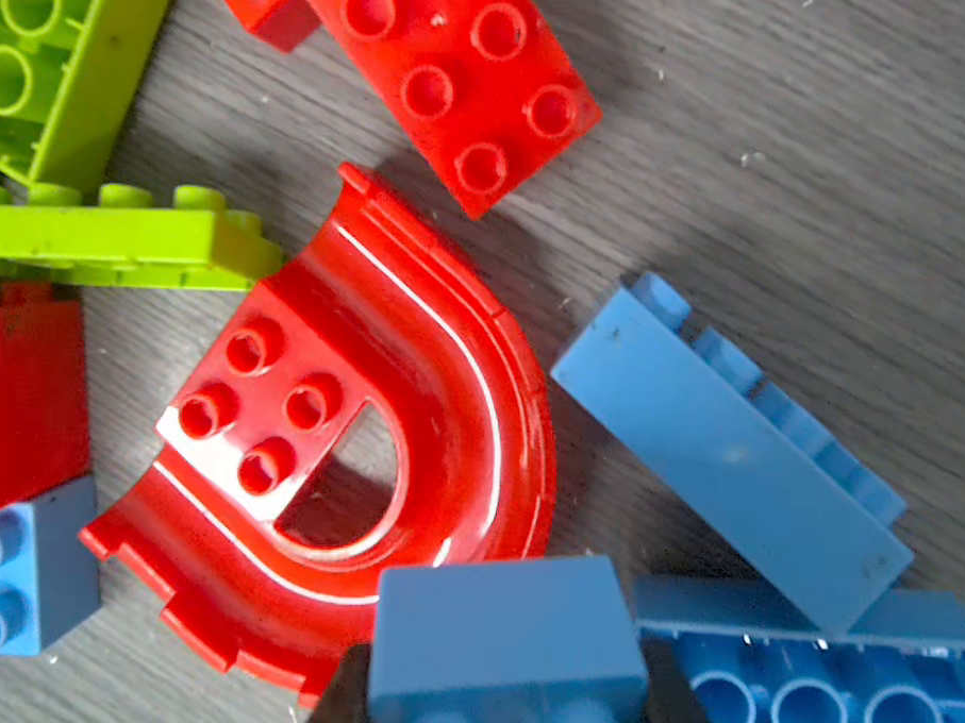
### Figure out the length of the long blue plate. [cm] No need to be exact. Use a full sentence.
The actual length of the long blue plate is close to 6 centimeters.

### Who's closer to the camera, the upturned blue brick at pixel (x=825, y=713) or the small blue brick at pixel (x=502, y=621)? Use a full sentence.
From the camera's viewpoint, the closer of the upturned blue brick at pixel (x=825, y=713) and the small blue brick at pixel (x=502, y=621) is the small blue brick.

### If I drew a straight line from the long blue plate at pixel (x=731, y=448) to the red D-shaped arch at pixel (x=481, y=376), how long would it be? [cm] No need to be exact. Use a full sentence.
The Euclidean distance from the long blue plate to the red D-shaped arch measures 5 centimeters.

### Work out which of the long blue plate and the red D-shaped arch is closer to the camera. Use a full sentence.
Between the long blue plate and the red D-shaped arch, the lens is nearest to the long blue plate.

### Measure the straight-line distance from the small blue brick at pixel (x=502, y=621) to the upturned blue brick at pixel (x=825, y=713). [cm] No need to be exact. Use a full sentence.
The actual distance between the small blue brick at pixel (x=502, y=621) and the upturned blue brick at pixel (x=825, y=713) is close to 8 centimeters.

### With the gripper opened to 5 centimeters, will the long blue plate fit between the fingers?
Yes

